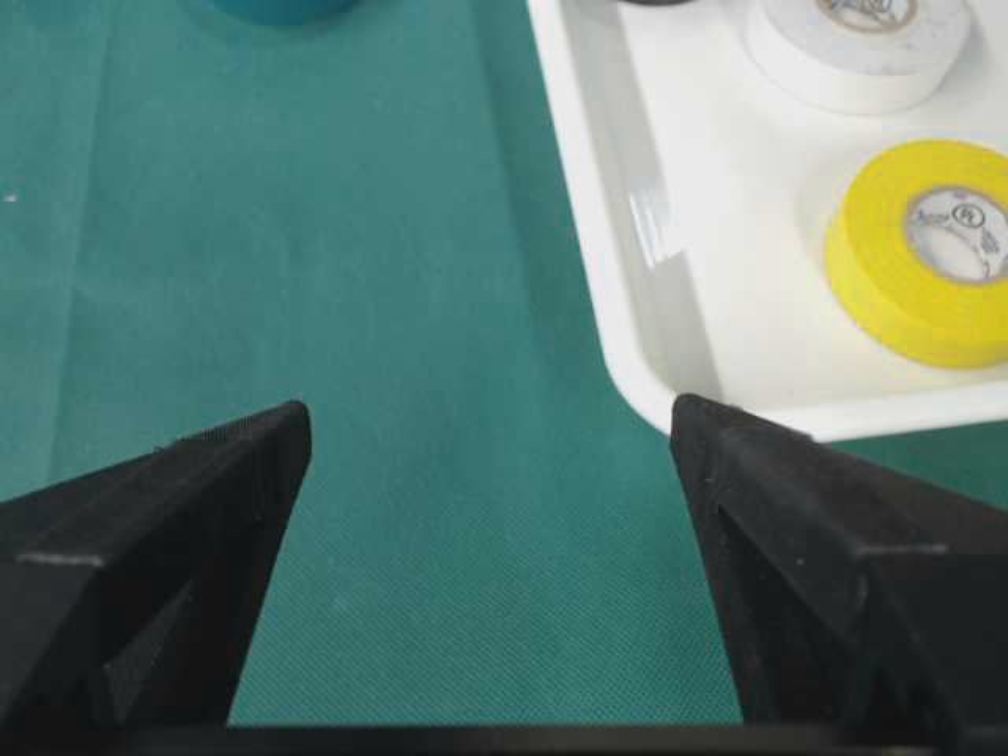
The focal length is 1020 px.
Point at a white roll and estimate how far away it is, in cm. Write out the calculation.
Location: (848, 55)
Endpoints: (753, 57), (956, 57)
Apparent size = 956 - 753 = 203 px
True size: about 6.7 cm
Distance from the camera = focal length * true size / apparent size = 1020 * 6.7 / 203 = 33.7 cm
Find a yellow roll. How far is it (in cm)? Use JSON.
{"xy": [939, 318], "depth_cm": 29.7}
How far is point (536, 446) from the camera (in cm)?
29.7
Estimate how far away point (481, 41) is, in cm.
37.0
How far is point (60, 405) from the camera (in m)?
0.299
